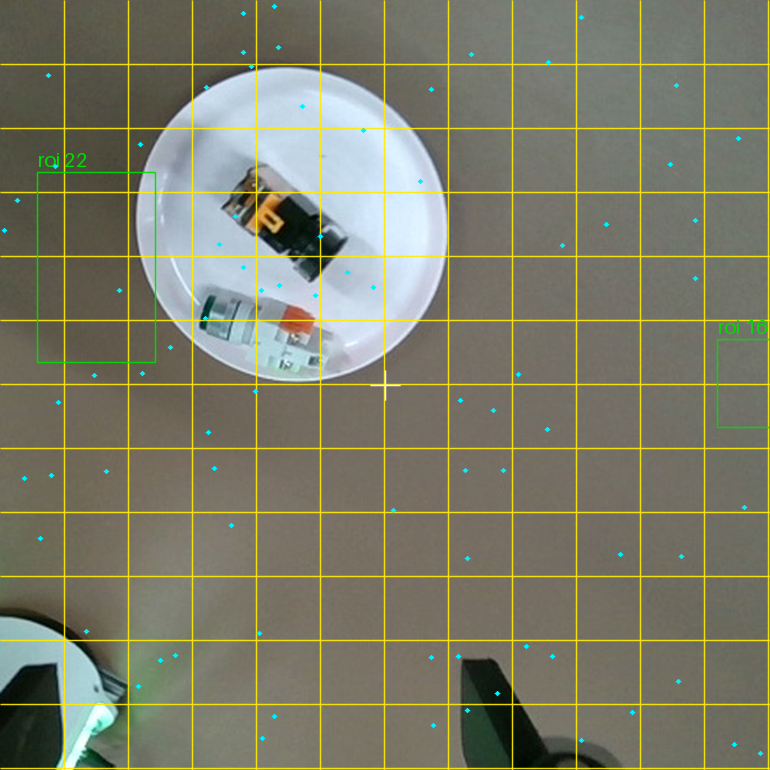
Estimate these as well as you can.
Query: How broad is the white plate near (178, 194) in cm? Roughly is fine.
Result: 18 centimeters
